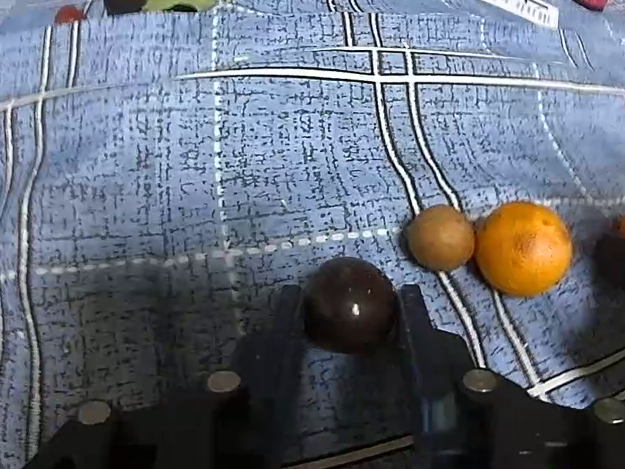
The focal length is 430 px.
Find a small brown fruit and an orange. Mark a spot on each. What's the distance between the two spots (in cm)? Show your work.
Small brown fruit: at (440, 237), depth ≈ 13.4 cm
Orange: at (524, 248), depth ≈ 12.6 cm
Offset in the image plane ≈ 2.6 cm
Depth offset = 13.4 − 12.6 = 0.8 cm
Total distance = √(offset in the image plane² + depth offset²) = √(2.6² + 0.8²) = 2.7 cm
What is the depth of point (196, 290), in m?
0.12
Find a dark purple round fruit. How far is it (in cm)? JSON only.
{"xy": [350, 304], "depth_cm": 11.0}
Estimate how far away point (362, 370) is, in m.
0.12
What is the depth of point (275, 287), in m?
0.13
